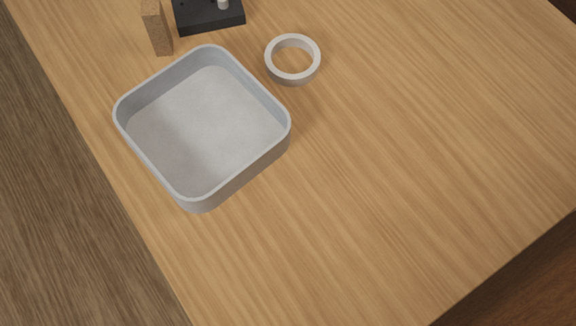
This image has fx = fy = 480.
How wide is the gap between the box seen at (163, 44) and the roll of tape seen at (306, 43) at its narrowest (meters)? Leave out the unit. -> 0.164
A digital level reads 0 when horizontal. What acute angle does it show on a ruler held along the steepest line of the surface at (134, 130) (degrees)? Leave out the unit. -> 0
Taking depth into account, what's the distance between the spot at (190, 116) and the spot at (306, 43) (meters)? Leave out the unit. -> 0.240
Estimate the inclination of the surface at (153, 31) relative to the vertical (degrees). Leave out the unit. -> 0
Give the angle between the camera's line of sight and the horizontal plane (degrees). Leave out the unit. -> 66
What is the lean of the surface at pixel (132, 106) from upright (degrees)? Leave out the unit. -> 0
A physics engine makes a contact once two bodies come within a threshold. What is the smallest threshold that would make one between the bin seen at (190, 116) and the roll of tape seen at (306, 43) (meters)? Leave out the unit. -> 0.042
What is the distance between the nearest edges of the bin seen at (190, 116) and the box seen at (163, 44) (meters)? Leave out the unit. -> 0.050
